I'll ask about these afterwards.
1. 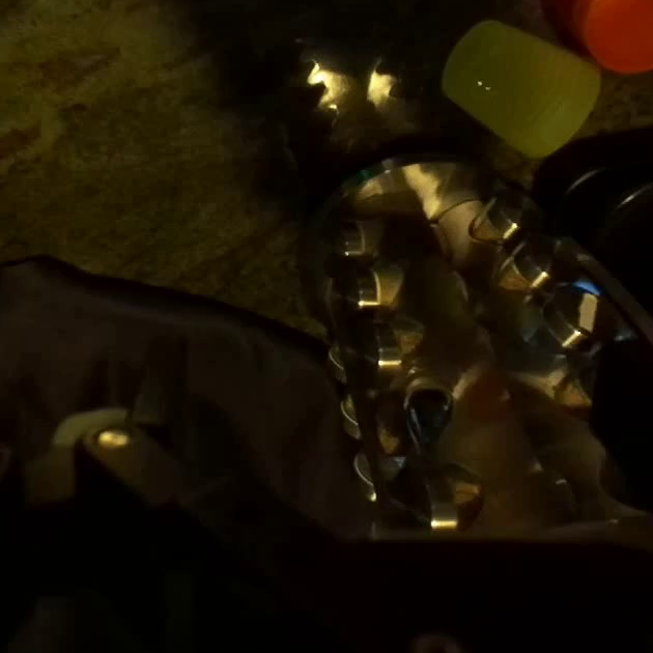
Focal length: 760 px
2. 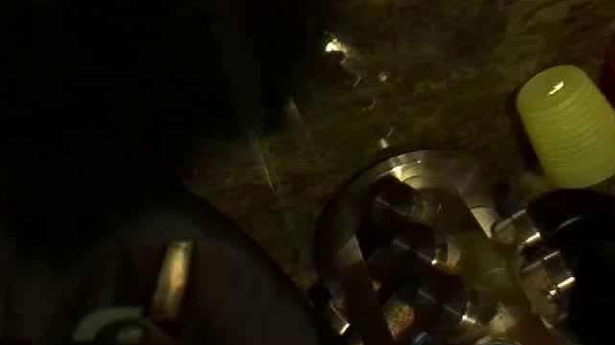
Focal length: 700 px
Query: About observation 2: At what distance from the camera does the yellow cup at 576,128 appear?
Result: The depth is 56.5 cm.
